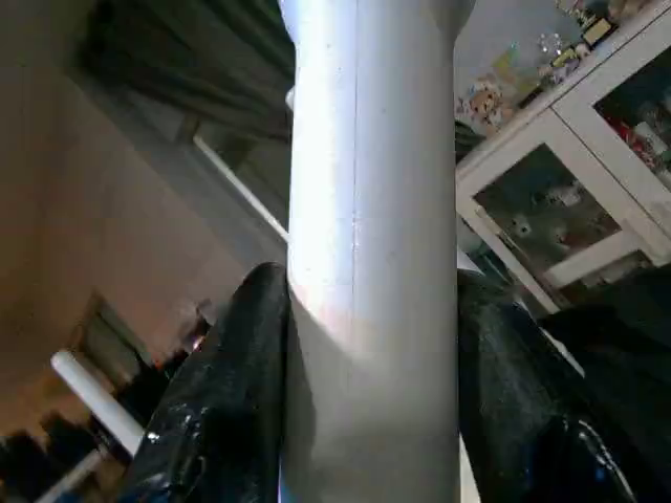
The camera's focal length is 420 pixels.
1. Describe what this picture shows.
A gripper with black fingers holds a smooth white cylindrical piece in a room with a white glass-fronted cabinet and dark curtains.
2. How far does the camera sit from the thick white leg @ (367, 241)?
8.5 centimetres.
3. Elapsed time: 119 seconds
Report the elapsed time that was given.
The elapsed time is 119 seconds.
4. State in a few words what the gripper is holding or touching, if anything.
A white cylindrical piece
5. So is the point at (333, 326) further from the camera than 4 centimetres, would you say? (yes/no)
Yes.
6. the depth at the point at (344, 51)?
9.6 centimetres.
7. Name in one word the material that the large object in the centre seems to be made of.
Plastic
